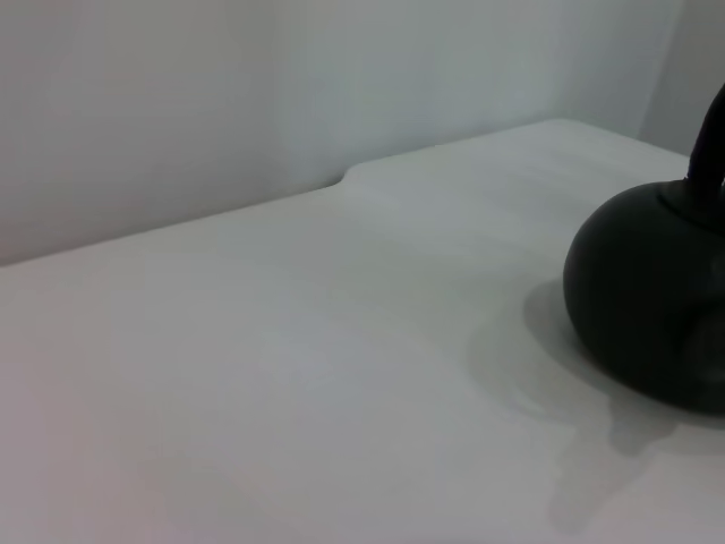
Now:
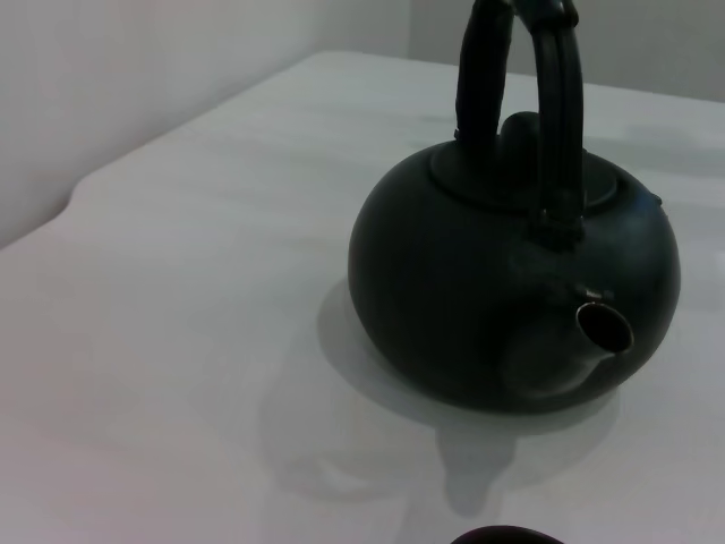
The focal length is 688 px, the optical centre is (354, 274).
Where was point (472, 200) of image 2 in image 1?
[691, 219]
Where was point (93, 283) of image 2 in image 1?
[356, 234]
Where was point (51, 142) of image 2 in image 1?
[343, 131]
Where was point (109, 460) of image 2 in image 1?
[360, 340]
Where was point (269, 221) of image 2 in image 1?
[494, 228]
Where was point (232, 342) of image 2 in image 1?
[455, 298]
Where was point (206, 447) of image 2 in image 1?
[428, 354]
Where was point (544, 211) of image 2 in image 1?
out of view
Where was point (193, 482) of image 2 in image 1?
[416, 370]
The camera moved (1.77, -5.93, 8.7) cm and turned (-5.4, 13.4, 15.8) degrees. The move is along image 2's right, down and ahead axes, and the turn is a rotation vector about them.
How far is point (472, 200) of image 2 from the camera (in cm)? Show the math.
In image 1: (691, 219)
Lens distortion: small
Without the rotation = (691, 219) rotated by (5.4, -13.4, -15.8) degrees = (481, 97)
Shift in y = 97 - 200 = -103 px
Pixels from centre = 97 - 274 = -177 px
Depth = (focal length * move down - pixels from centre * move ahead) / shift = (688 * (-5.93) - (-177) * 8.7) / (-103) = (-4079.84 - (-1539.9)) / (-103) = -2539.94 / (-103) = 24.7 cm
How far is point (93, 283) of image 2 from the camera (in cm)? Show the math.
In image 1: (356, 234)
Lens distortion: small
Without the rotation = (356, 234) rotated by (5.4, -13.4, -15.8) degrees = (173, 191)
Shift in y = 191 - 283 = -92 px
Pixels from centre = 191 - 274 = -83 px
Depth = (focal length * move down - pixels from centre * move ahead) / shift = (688 * (-5.93) - (-83) * 8.7) / (-92) = (-4079.84 - (-722.1)) / (-92) = -3357.74 / (-92) = 36.5 cm
